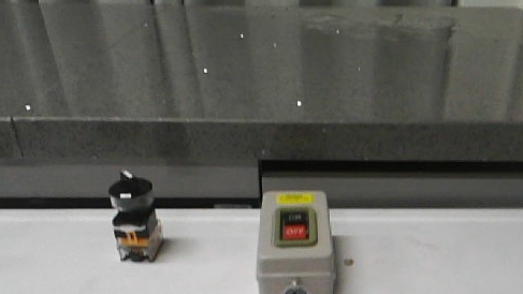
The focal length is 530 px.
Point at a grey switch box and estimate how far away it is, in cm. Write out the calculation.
Pixel: (296, 270)
Edges: (258, 250), (332, 250)
Apparent size = 332 − 258 = 74 px
Actual size ≈ 5.5 cm
Distance = focal length × actual size / apparent size = 530 × 5.5 / 74 = 39.4 cm
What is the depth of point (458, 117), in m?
0.496
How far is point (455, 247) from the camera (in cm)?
48.5
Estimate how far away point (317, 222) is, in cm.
42.4
